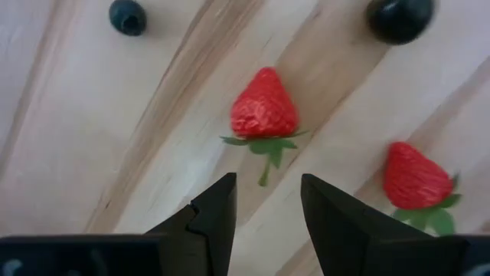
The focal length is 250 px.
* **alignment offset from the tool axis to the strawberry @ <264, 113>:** left 0 cm, up 3 cm
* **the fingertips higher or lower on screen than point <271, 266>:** higher
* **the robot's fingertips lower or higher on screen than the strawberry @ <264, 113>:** lower
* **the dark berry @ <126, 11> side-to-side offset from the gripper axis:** left 6 cm
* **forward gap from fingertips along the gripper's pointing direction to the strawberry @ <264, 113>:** 2 cm
